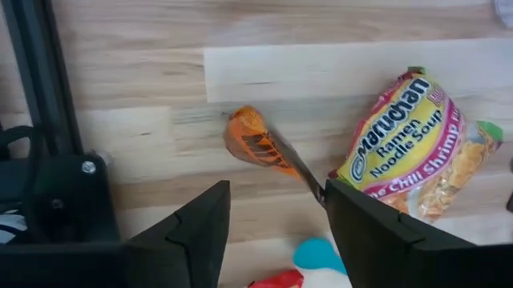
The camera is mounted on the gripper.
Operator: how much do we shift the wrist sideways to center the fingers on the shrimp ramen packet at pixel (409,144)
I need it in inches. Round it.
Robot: Just about 4 in right.
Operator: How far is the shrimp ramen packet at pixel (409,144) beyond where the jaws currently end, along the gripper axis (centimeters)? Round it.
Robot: Around 9 cm to go.
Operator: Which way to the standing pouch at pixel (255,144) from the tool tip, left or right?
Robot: I'm going with left.
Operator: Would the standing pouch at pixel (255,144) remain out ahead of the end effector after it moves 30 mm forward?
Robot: Yes.
